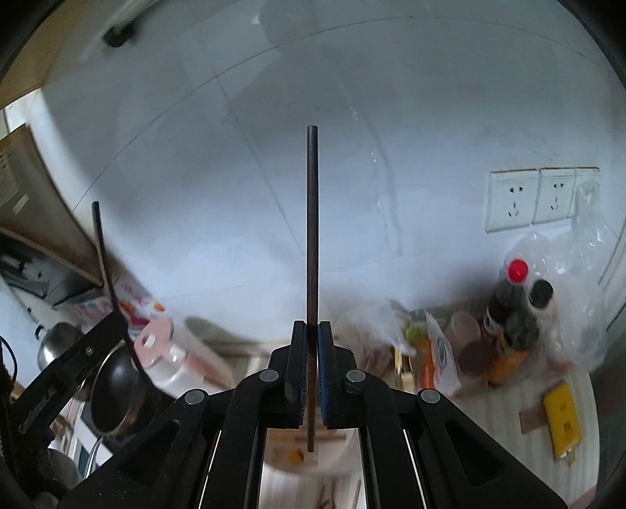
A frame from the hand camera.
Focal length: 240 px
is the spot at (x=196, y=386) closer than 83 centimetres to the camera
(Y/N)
Y.

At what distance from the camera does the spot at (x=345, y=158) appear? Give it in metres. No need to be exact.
0.23 metres.

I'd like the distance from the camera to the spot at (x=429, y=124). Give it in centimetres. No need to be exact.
19 centimetres.

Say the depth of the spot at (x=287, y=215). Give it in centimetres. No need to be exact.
29 centimetres.

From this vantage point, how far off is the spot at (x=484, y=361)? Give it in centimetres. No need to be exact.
27 centimetres.

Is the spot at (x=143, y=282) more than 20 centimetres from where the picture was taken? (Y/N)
Y.

